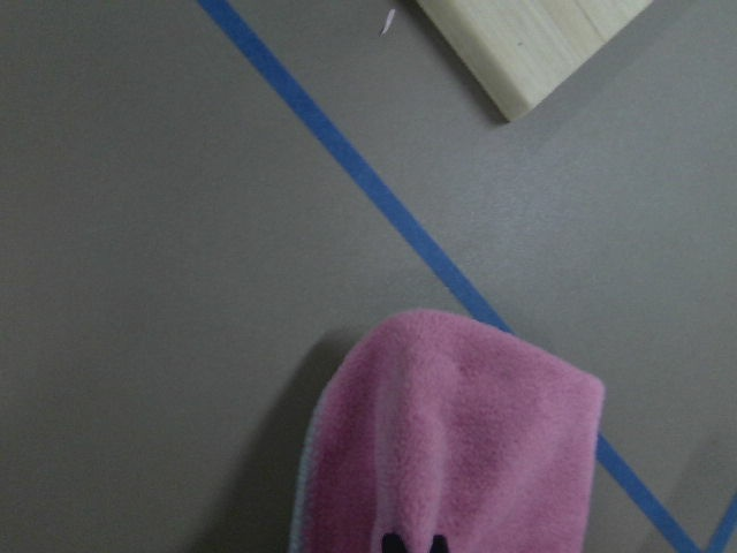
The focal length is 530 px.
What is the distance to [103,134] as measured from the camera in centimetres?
19.2

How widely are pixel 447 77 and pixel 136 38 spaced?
0.132 m

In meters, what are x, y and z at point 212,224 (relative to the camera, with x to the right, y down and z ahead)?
(-0.060, -0.019, 0.201)

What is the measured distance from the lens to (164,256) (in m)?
0.194

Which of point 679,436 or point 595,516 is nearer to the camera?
point 595,516

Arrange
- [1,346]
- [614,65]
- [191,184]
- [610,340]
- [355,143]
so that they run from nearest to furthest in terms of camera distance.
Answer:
[1,346]
[191,184]
[355,143]
[610,340]
[614,65]

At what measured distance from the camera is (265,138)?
0.213 m

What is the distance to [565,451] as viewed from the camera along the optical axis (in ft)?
0.650

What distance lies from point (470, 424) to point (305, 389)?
64 millimetres

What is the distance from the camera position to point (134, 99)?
0.647 feet

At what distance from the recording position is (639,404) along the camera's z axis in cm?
26.2

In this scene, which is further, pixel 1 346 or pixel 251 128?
pixel 251 128

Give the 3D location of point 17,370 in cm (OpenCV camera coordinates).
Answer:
(-11.5, 3.1, 17.4)

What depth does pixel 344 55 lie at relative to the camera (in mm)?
230

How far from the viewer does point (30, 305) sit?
177mm

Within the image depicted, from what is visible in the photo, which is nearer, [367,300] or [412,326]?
[412,326]

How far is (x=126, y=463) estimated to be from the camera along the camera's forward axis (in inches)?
7.15

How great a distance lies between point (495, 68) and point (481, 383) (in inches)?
5.63

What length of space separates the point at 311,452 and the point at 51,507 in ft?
0.283

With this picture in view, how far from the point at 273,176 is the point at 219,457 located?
10.8cm

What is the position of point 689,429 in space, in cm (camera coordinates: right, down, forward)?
(16.3, 7.9, 27.1)

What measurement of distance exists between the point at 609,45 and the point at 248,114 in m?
0.200

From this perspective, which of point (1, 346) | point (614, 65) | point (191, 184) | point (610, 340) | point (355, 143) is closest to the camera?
point (1, 346)
